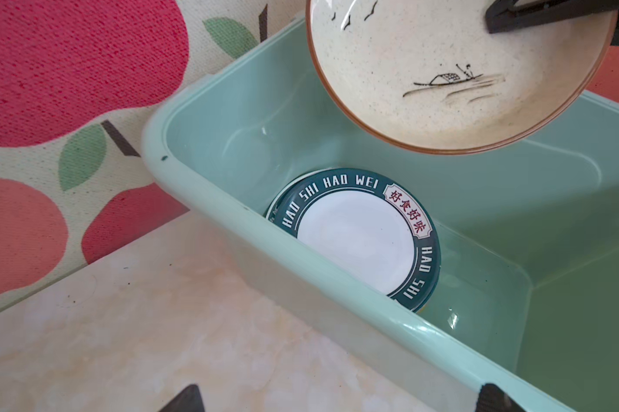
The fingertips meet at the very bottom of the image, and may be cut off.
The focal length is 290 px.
> Which way is the mint-green plastic bin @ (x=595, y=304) from the fingertips, left or right, and how far?
235 millimeters to the right.
> how far till the fingertips are even with the mint-green plastic bin
145 millimeters.
